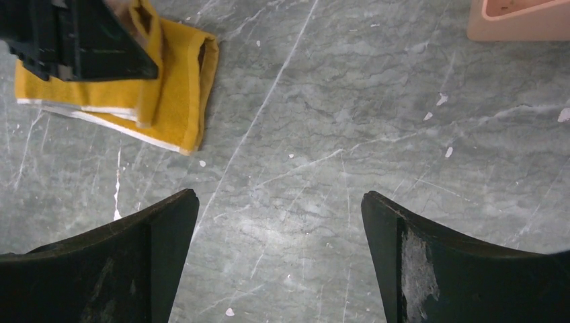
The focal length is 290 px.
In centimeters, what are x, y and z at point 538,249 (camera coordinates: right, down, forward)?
(17.9, 6.4, 20.8)

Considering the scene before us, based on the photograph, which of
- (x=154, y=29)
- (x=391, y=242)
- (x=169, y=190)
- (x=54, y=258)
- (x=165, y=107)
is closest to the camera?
(x=54, y=258)

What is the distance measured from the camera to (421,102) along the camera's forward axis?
226mm

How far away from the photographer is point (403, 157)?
0.234m

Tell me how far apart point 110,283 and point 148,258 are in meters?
0.020

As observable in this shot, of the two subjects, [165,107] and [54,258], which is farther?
[165,107]

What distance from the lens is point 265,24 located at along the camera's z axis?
26.4cm

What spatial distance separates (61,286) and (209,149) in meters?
0.240

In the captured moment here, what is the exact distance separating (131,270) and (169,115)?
227 millimetres

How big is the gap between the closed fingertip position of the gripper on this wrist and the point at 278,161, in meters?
0.124

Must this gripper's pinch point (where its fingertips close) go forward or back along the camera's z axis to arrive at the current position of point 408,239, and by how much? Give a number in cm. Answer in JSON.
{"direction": "back", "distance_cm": 6.0}

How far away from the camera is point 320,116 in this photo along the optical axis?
25.4cm

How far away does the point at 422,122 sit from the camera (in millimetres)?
227

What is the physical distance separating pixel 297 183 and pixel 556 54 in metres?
0.209

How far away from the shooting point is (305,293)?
274 millimetres

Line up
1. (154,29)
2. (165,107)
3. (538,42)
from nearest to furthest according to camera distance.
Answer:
1. (538,42)
2. (154,29)
3. (165,107)

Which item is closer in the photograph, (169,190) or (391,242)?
(391,242)

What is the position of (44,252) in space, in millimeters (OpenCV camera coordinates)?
(-62, 23, 72)

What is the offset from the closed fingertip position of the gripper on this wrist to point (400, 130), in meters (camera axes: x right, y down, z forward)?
(0.094, -0.043, 0.084)

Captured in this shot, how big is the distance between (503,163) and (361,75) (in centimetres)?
12.5

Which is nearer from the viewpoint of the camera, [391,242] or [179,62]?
[391,242]

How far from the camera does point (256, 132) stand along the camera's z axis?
0.277 meters

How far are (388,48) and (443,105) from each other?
6.2cm

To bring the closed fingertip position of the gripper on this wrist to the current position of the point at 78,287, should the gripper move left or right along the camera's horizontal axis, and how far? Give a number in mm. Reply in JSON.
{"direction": "left", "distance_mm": 43}

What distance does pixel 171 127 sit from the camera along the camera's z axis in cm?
29.0

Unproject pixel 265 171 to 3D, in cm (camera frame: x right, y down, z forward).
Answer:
(-2.4, 1.1, 27.7)

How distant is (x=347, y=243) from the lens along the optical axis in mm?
256
